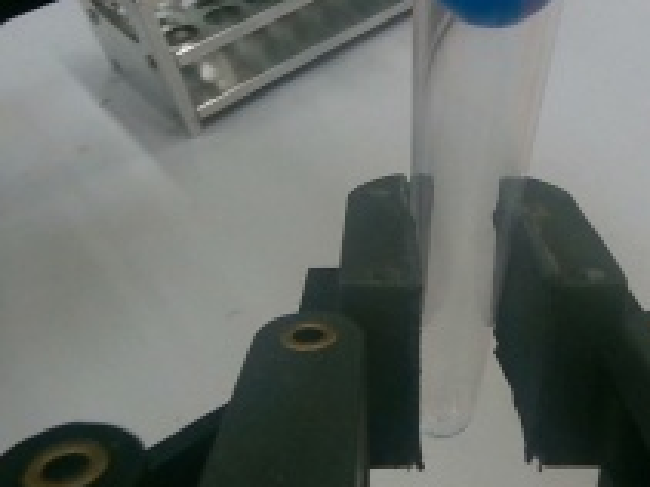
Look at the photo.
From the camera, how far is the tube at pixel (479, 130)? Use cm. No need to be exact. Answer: 7 centimetres
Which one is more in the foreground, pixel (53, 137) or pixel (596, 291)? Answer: pixel (596, 291)
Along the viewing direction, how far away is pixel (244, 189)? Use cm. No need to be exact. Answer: 30 centimetres
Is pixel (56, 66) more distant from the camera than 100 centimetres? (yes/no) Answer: no
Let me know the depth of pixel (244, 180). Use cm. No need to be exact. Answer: 31 centimetres
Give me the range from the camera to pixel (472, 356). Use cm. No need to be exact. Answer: 9 centimetres
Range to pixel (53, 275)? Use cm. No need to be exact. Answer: 29 centimetres
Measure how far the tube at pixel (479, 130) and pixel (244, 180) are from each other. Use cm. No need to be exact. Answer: 25 centimetres
